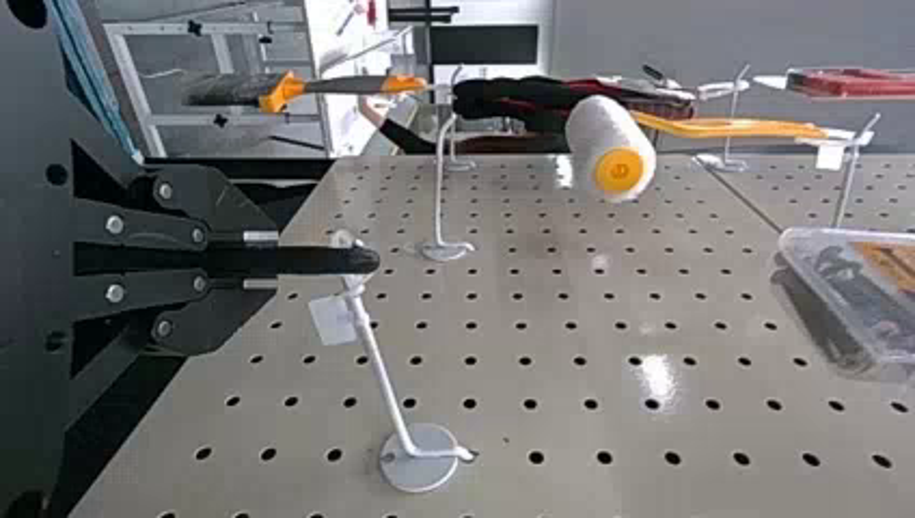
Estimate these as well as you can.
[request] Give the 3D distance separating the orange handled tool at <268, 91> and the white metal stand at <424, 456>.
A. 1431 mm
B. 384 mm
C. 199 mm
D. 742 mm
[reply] B. 384 mm
